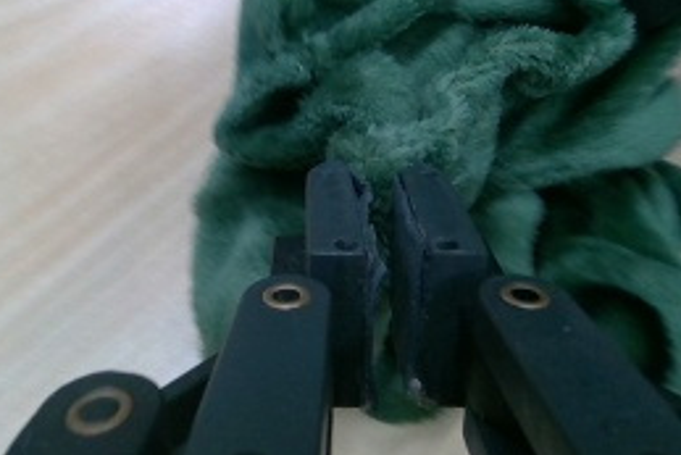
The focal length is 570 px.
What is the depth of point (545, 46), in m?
0.13
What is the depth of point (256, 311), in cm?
6.9
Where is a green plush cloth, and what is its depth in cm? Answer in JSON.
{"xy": [450, 53], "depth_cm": 13.4}
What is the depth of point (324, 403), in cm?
5.6
